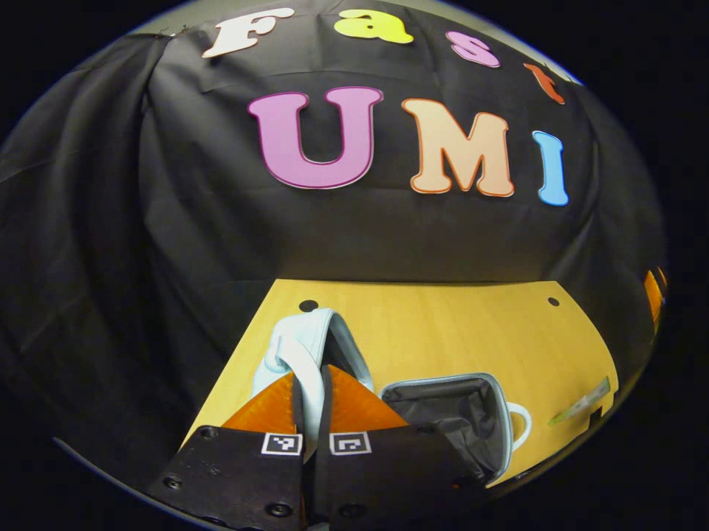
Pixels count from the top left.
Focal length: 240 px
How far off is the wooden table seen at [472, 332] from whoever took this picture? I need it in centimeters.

It's about 52.7 centimeters away.

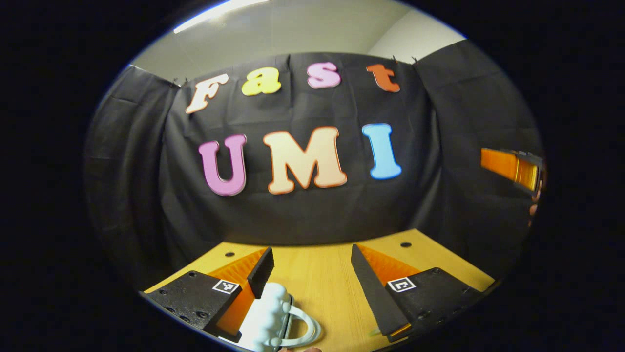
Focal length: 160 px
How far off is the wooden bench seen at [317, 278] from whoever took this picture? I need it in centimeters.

It's about 42.6 centimeters away.

